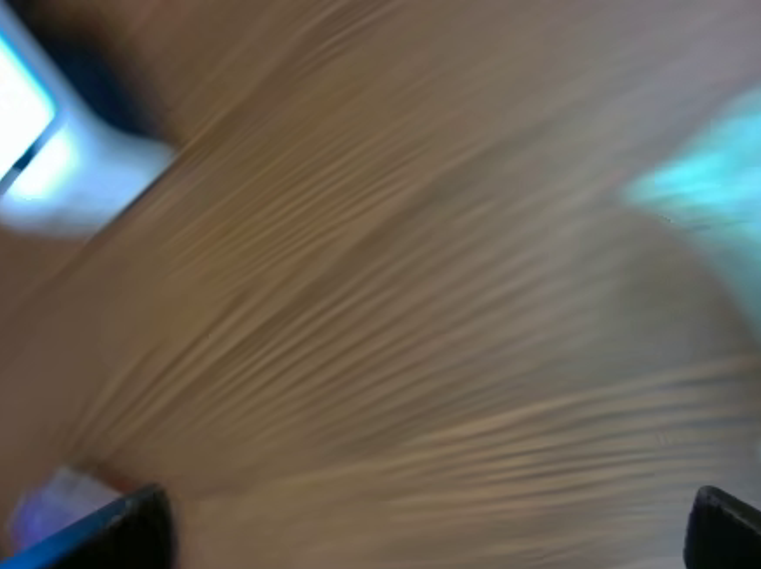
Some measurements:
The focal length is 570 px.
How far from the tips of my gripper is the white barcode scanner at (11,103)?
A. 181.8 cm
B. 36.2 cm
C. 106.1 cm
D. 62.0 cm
B
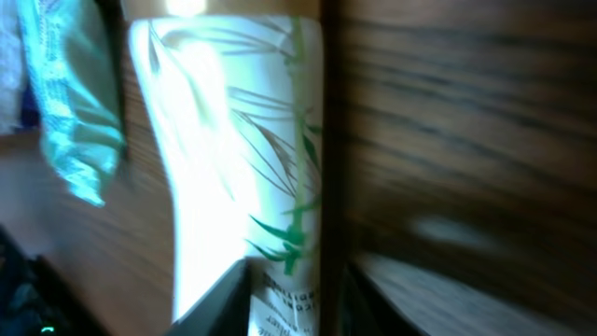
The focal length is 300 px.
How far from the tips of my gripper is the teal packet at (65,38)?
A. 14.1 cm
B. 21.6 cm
A
